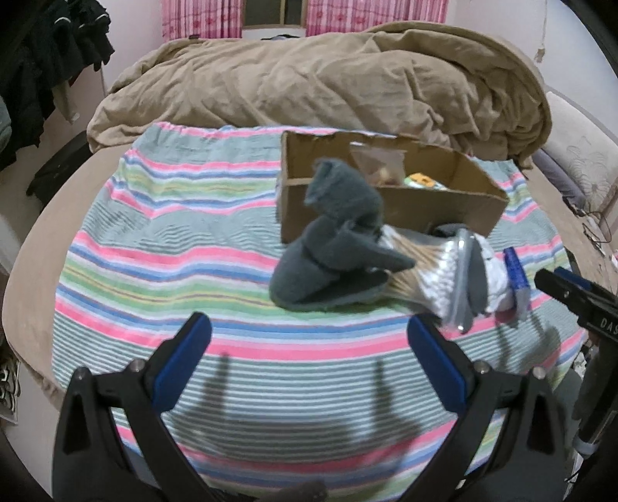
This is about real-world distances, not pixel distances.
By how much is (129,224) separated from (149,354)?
0.539 feet

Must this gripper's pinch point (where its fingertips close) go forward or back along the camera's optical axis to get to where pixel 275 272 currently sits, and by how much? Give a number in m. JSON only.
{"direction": "forward", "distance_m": 0.042}

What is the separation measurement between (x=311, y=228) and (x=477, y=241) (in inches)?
6.51

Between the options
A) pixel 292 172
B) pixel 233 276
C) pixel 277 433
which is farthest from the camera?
pixel 292 172

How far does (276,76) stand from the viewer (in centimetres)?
38.2

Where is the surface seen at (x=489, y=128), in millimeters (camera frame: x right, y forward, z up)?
(415, 366, 278)

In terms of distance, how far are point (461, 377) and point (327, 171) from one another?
0.113 metres

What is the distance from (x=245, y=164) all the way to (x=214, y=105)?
195 millimetres

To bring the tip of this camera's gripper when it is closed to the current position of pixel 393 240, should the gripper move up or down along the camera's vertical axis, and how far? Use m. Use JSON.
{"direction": "up", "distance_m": 0.043}

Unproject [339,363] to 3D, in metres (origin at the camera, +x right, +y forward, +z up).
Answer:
(0.023, 0.154, -0.081)

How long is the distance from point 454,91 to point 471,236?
0.378m

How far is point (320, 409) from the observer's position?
135 millimetres

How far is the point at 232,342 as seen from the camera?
155mm

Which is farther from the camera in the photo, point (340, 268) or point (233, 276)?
point (233, 276)

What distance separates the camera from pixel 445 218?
0.205 metres

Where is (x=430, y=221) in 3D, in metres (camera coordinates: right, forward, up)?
(0.120, 0.207, 0.028)

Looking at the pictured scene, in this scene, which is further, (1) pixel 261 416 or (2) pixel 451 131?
(2) pixel 451 131

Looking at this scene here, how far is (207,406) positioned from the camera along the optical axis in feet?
0.410

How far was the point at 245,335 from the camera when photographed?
6.32 inches

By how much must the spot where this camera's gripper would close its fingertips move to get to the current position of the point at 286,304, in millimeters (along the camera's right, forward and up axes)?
(-16, 49, -8)

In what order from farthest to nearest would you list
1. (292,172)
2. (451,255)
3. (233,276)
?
(292,172) > (233,276) > (451,255)

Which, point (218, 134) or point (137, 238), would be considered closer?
point (137, 238)

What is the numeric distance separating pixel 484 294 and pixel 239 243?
0.235 meters

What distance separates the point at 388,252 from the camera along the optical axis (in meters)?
0.141

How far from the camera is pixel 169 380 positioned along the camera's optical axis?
65 mm

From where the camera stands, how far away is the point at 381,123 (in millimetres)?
375

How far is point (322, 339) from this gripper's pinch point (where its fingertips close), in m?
0.048
